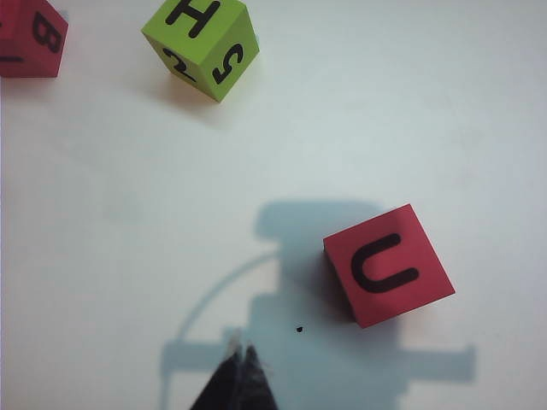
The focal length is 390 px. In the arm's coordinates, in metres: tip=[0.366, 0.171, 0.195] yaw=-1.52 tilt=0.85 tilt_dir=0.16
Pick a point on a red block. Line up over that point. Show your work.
Red block: at (390, 272)
Spot straight below the gripper: (297, 334)
Gap right in the image ≈ 0.052 m
Gap up in the image ≈ 0.032 m
Image right, in the arm's axes = (cos(yaw), sin(yaw)) = (cos(-1.52), sin(-1.52)) = (0.051, -0.999)
Image up, in the arm's axes = (-sin(yaw), cos(yaw)) = (0.999, 0.051)
Move = gap right × image right + gap up × image up = 0.052 × (0.051, -0.999) + 0.032 × (0.999, 0.051) = (0.035, -0.050) m
New position = tip + move = (0.366, 0.171) + (0.035, -0.050) = (0.401, 0.121) m
Distance to move = √(0.035² + (-0.050)²) = 0.061 m
Lined up before the move (within 0.02 m)? 0.061 ≥ 0.02, so no
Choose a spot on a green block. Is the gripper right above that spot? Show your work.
Green block: at (203, 38)
Spot straight below the gripper: (297, 334)
Gap right in the image ≈ -0.055 m
Gap up in the image ≈ 0.178 m
Image right, in the arm's axes = (cos(yaw), sin(yaw)) = (cos(-1.52), sin(-1.52)) = (0.051, -0.999)
Image up, in the arm's axes = (-sin(yaw), cos(yaw)) = (0.999, 0.051)
Move = gap right × image right + gap up × image up = -0.055 × (0.051, -0.999) + 0.178 × (0.999, 0.051) = (0.175, 0.064) m
New position = tip + move = (0.366, 0.171) + (0.175, 0.064) = (0.541, 0.235) m
Distance to move = √(0.175² + 0.064²) = 0.186 m
Lined up (within 0.02 m)? 0.186 ≥ 0.02, so no
